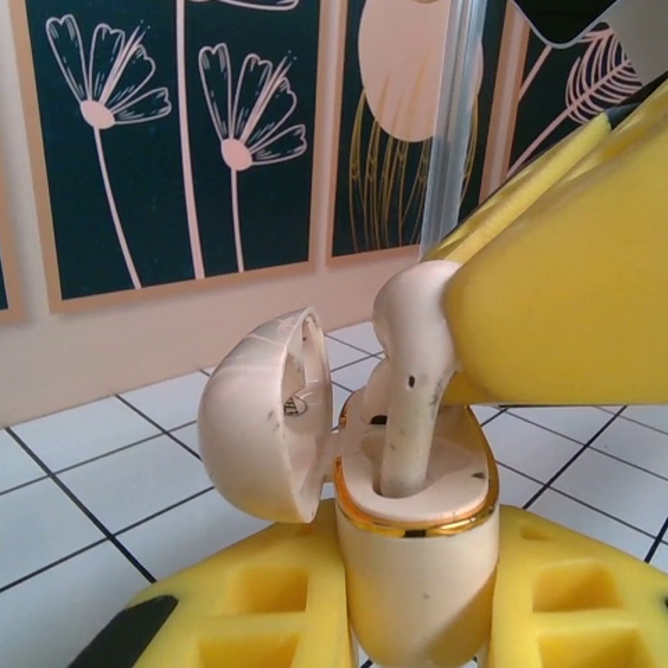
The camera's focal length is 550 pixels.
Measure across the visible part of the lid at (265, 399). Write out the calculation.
Actual size ~ 2.8 cm
Endpoints: (265, 324), (265, 518)
Apparent size = 518 - 324 = 194 px
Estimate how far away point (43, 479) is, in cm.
43.9
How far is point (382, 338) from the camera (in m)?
0.071
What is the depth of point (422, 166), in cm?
87.3
